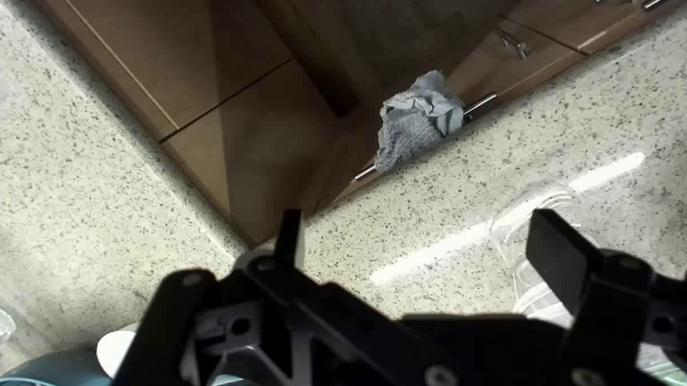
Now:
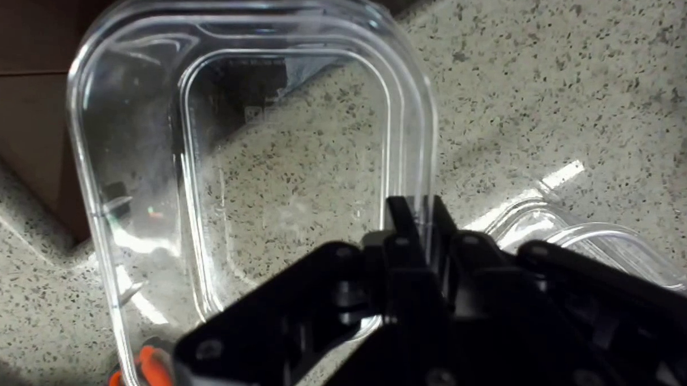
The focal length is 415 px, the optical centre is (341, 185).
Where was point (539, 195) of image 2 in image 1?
hidden
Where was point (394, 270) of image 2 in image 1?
on the gripper
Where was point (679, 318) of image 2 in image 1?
on the gripper
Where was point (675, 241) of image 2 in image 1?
hidden
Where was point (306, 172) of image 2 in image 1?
[398, 224]
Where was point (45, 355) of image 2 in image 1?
hidden
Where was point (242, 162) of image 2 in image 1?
[357, 215]
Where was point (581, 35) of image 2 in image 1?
[595, 151]
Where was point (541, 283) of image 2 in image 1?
on the gripper
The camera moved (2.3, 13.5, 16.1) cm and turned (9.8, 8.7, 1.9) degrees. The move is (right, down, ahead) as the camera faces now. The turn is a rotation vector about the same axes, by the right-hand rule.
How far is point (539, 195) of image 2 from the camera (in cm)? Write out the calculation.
In image 1: hidden, so can't triangulate
Depth ≈ 31.5 cm
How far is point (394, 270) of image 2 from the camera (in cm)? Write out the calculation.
In image 1: it moves with the camera, so can't triangulate
Depth ≈ 10.6 cm
